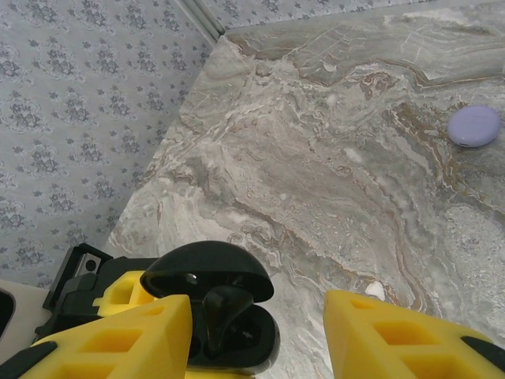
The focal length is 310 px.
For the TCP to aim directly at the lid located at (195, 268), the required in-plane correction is 2.0 centimetres to the left and 0.7 centimetres up.
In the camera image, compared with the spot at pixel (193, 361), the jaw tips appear higher.
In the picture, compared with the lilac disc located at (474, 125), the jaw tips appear lower.
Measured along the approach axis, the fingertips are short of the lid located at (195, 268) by 1.0 centimetres.
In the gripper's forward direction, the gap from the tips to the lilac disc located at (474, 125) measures 26.4 centimetres.
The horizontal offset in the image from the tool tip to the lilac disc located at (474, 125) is 24.4 centimetres to the right.
